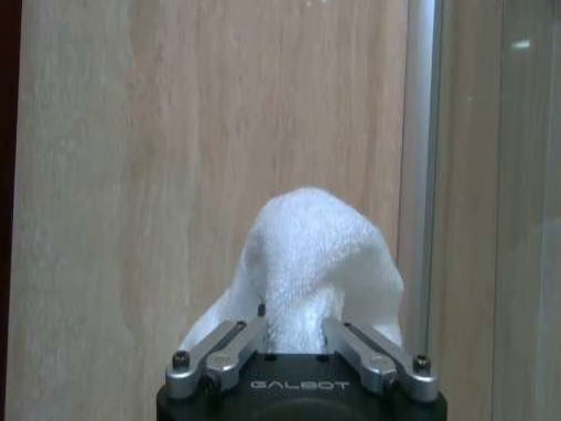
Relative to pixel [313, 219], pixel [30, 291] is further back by 88 millimetres.
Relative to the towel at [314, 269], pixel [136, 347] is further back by 154 millimetres.
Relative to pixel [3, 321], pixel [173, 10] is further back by 86 millimetres.
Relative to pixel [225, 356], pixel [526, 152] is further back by 357 millimetres.
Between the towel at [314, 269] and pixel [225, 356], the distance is 52 millimetres.
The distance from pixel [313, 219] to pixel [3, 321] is 218 millimetres.
